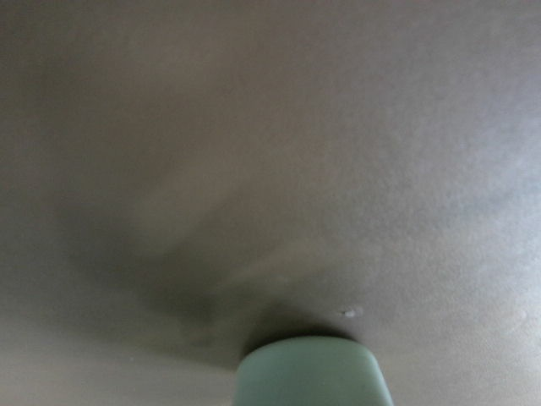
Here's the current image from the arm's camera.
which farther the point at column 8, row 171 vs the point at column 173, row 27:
point at column 8, row 171
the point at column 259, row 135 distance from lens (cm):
8
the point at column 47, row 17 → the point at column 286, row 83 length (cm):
4
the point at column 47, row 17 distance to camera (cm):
6
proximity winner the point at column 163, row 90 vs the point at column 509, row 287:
point at column 163, row 90
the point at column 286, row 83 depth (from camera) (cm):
7
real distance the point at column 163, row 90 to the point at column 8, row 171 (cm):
4
